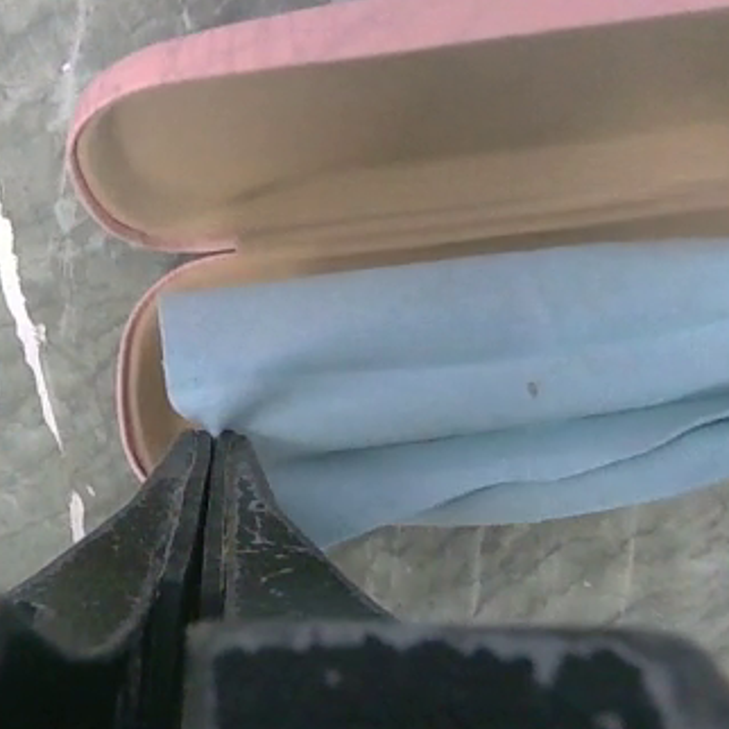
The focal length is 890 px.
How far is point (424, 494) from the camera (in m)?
0.158
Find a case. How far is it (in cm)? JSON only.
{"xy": [630, 98], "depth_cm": 17.1}
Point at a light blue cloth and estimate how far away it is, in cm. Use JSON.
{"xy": [560, 381], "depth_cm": 15.5}
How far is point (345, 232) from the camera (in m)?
0.193
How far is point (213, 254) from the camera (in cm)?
19.9
